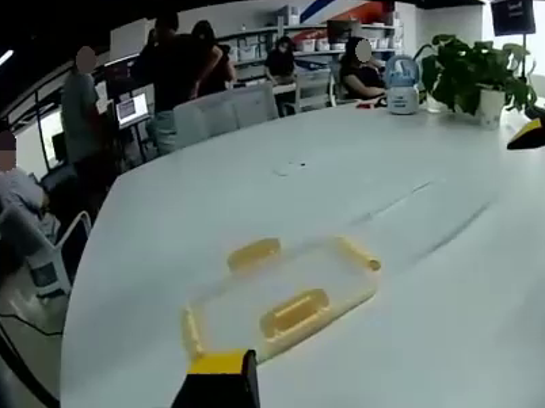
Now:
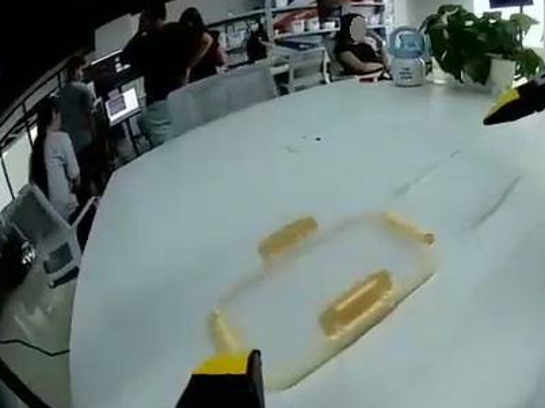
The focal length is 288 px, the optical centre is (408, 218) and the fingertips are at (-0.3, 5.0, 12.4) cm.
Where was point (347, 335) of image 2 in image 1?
[284, 340]
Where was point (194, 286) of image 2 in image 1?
[174, 288]
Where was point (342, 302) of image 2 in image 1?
[280, 311]
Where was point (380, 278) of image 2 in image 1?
[315, 295]
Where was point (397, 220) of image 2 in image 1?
[350, 245]
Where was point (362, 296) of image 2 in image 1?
[298, 308]
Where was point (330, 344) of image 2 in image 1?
[269, 346]
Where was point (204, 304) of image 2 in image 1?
[179, 302]
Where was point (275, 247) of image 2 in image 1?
[242, 261]
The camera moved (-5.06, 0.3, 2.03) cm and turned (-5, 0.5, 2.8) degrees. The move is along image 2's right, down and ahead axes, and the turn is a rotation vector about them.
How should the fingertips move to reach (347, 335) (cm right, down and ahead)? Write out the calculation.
Match in image 1: (284, 340)
Lens distortion: too large to triangulate
Estimated depth ~ 17.5 cm
Right of the camera ~ -4.0 cm
Down from the camera ~ 7.7 cm
From the fingertips = (right, down, depth) - fingertips = (-4.0, 7.7, 17.5) - (-0.3, 5.0, 12.4) = (-3.7, 2.7, 5.1) cm
Between the fingers? no
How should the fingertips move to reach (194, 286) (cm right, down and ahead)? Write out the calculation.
Match in image 1: (174, 288)
Lens distortion: too large to triangulate
Estimated depth ~ 21.5 cm
Right of the camera ~ -20.7 cm
Down from the camera ~ 6.6 cm
From the fingertips = (right, down, depth) - fingertips = (-20.7, 6.6, 21.5) - (-0.3, 5.0, 12.4) = (-20.4, 1.6, 9.1) cm
Between the fingers? no
